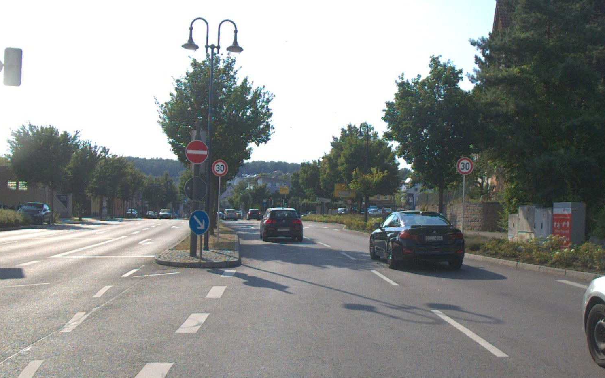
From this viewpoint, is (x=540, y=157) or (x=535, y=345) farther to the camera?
(x=540, y=157)

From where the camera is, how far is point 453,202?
47.4 meters

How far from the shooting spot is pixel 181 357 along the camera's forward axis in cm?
649

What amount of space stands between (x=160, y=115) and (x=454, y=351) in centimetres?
2480

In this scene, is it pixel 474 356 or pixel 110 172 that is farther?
pixel 110 172

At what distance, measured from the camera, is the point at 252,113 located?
2879 centimetres

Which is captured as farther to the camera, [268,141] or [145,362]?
[268,141]

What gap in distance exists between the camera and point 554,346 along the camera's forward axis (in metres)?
7.20

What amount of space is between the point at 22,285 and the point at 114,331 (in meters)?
5.11

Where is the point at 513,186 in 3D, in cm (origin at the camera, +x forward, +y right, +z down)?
(2791, 909, -11)

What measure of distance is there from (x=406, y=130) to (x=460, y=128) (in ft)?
6.73

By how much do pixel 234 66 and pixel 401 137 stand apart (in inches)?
330

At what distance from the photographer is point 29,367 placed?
597 cm

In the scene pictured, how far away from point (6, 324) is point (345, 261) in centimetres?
1093

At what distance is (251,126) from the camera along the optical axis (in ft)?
92.5

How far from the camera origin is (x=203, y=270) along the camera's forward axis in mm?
14964

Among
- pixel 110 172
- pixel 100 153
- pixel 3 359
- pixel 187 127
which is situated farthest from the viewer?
pixel 110 172

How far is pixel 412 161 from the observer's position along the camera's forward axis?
90.8ft

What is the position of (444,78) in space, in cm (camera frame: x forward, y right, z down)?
(2526, 552, -409)

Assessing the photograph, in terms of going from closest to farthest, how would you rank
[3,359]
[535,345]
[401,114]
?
1. [3,359]
2. [535,345]
3. [401,114]

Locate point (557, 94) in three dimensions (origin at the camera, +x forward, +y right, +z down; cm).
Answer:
(2529, 992, -349)

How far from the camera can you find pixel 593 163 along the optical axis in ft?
74.5

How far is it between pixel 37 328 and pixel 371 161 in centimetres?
4441
